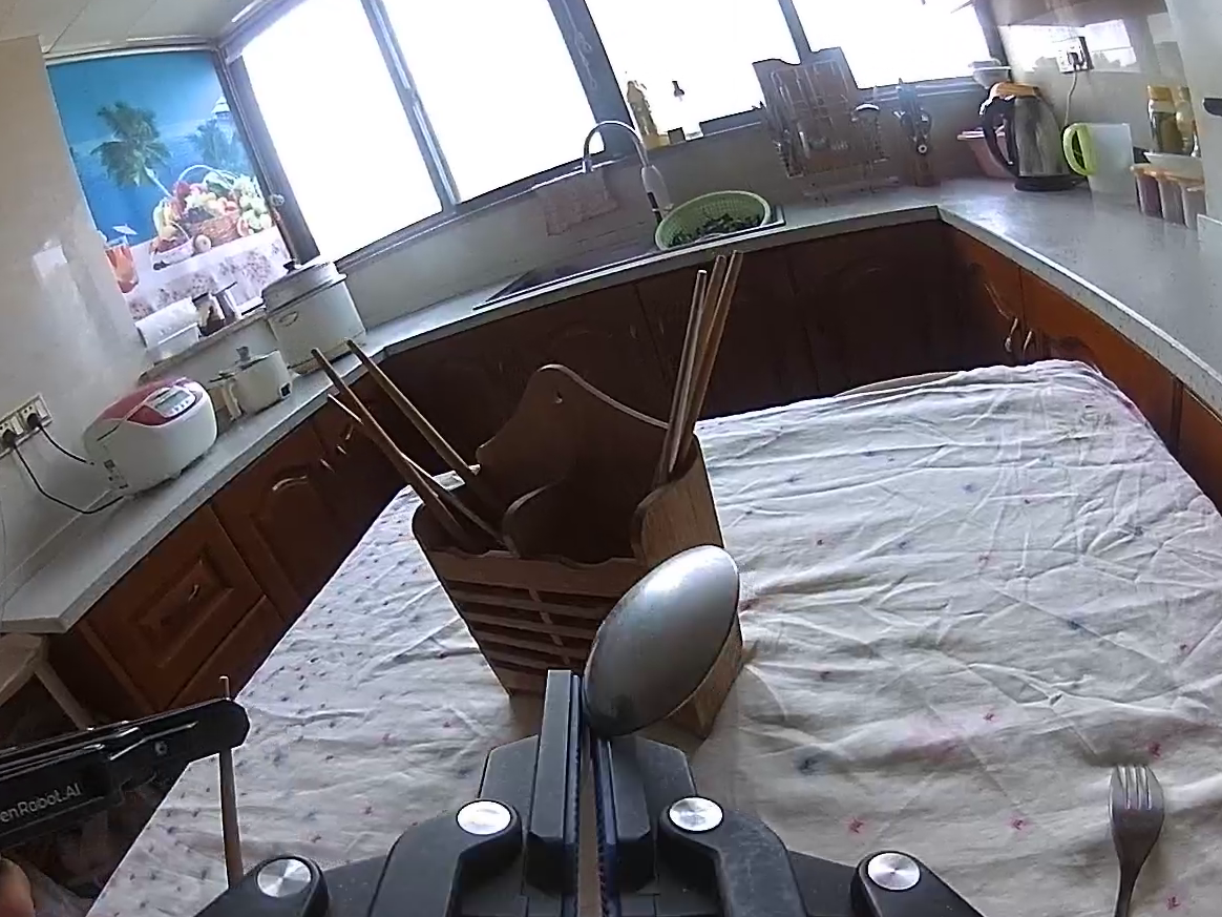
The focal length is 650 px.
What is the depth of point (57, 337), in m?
1.23
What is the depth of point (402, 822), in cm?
33.5
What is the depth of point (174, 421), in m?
1.19
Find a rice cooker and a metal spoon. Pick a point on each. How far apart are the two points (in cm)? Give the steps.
Rice cooker: at (154, 432), depth ≈ 115.4 cm
Metal spoon: at (664, 642), depth ≈ 10.4 cm
Offset across the image ≈ 93.3 cm
Depth offset = 115.4 - 10.4 = 105.0 cm
Straight-line distance = √(offset across the image² + depth offset²) = √(93.3² + 105.0²) = 140.5 cm
